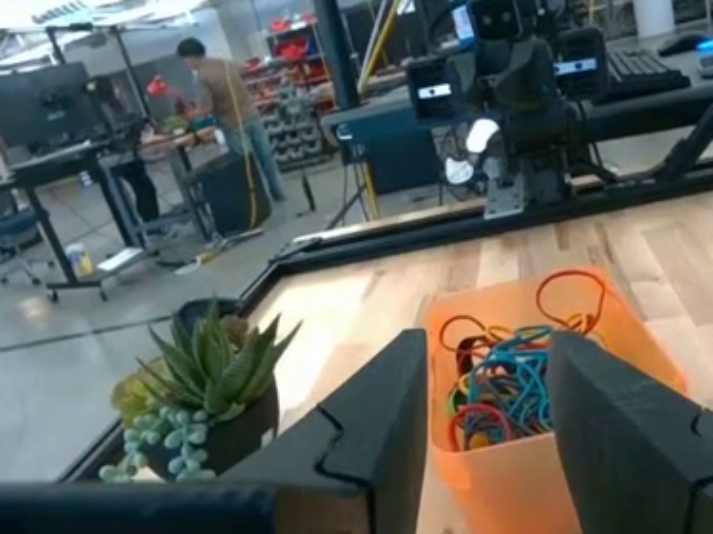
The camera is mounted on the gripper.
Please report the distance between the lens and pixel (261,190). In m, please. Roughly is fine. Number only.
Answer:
3.5
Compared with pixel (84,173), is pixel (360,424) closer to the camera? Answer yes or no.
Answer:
Yes
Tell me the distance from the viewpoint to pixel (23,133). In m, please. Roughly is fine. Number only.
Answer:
3.2
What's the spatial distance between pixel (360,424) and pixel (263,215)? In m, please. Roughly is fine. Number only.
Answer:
3.5
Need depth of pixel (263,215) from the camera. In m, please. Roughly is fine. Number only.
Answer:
3.5
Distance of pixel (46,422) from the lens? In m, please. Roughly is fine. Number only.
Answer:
2.2
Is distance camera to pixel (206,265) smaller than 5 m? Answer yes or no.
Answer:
Yes
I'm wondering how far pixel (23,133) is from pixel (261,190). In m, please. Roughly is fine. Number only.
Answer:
1.2
